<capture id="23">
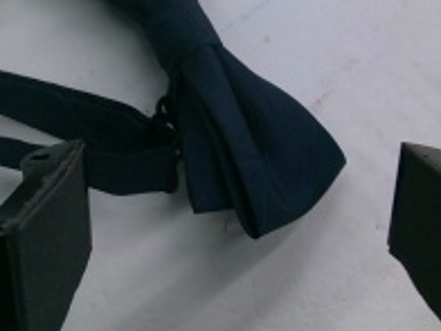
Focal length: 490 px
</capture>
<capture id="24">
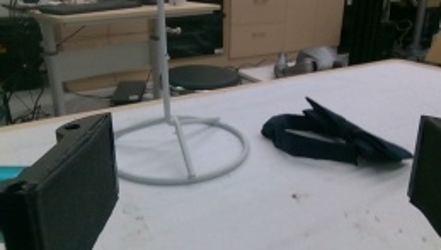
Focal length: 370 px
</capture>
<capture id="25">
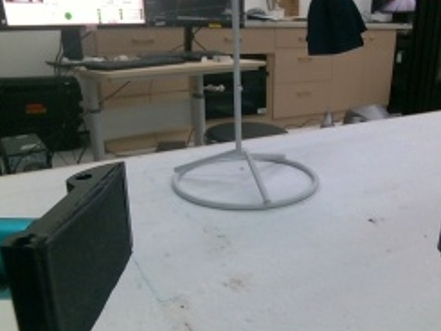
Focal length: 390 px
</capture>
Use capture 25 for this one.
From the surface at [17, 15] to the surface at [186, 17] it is 29.9 inches.
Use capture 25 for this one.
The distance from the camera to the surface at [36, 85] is 98.1 inches.
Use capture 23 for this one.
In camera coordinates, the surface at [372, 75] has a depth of 6.7 inches.
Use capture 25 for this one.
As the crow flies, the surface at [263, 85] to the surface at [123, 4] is 57.6 inches.
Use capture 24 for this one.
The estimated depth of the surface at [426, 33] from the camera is 138.6 inches.
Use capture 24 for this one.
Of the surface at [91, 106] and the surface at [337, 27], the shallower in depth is the surface at [91, 106].
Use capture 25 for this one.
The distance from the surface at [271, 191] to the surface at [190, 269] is 5.3 inches.
